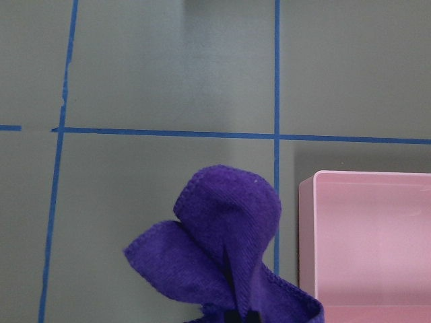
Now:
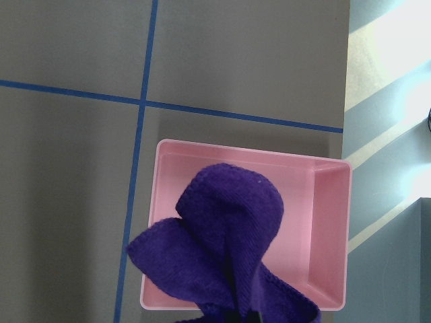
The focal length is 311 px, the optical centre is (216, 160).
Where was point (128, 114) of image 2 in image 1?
[264, 148]
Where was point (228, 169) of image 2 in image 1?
moved
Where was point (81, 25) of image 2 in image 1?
[217, 74]
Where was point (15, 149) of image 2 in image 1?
[173, 189]
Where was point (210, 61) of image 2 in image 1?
[333, 90]
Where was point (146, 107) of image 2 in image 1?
[280, 140]
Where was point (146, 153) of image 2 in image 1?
[285, 183]
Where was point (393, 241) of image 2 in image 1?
out of view
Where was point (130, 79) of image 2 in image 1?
[263, 117]
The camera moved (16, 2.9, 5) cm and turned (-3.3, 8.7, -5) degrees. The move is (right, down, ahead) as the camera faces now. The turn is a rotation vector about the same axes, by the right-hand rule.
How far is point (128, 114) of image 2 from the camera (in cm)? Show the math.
Same point in image 1: (264, 148)
Lens distortion: small
Corrected for the turn = (264, 148) rotated by (3.3, -8.7, 5) degrees = (218, 132)
Disparity in x = 218 − 128 = 90 px
Pixels from centre = 218 − 216 = 2 px
Depth = (focal length × move right − pixels from centre × move ahead) ÷ disparity = (311 × 16 − 2 × 5) ÷ 90 = (4976 − 10) ÷ 90 = 4966 ÷ 90 = 55.2 cm
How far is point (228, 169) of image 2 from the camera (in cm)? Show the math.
Same point in image 1: it moved, so can't triangulate
Depth ≈ 19.2 cm
